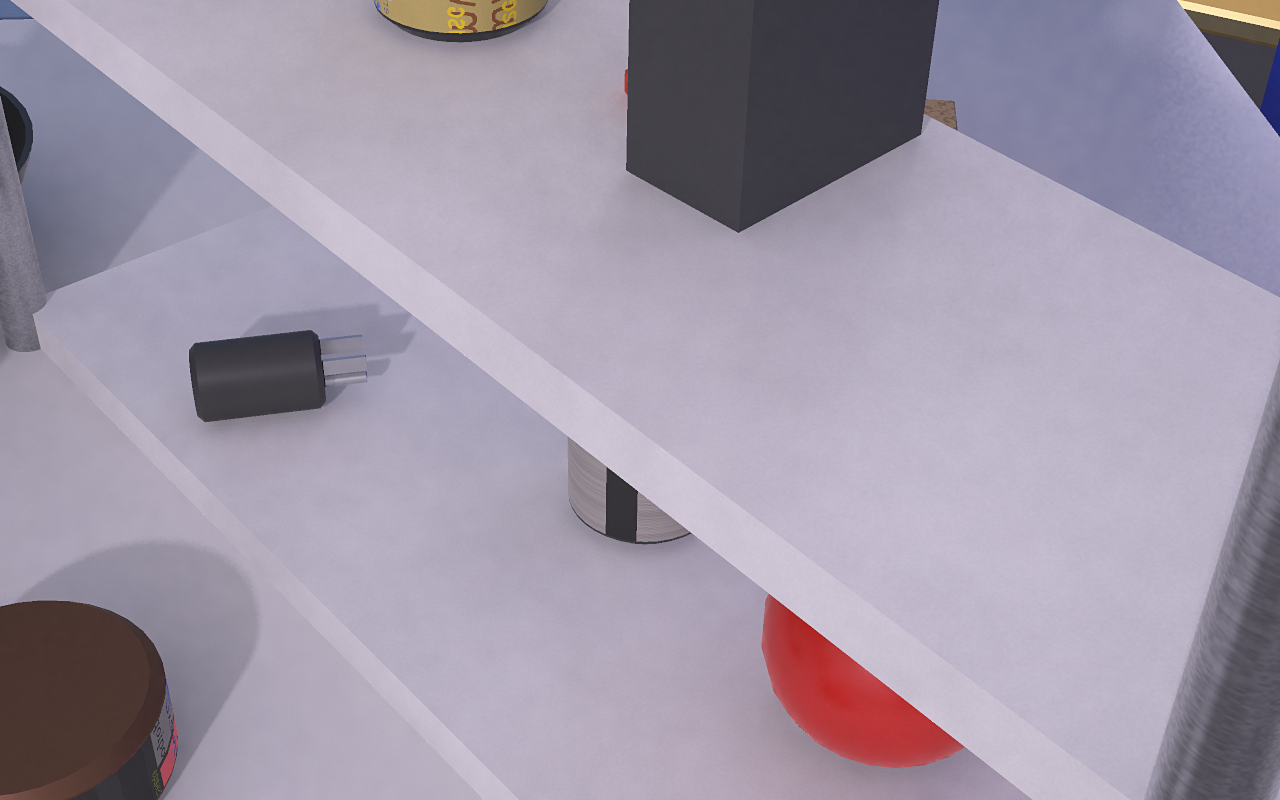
- If I'm looking through this camera, how far away is the charger @ (x=270, y=373)? Report lengths in centimeters. A rough figure will do.
- About 64 centimeters from the camera.
- Relative to the spot at (x=998, y=413), how far back does the spot at (x=743, y=603) sit? Report lengths in centimeters. A rough figure will do.
- Roughly 19 centimeters farther from the camera.
- Is the spot at (x=143, y=122) further back in the scene than the spot at (x=419, y=413)?
- yes
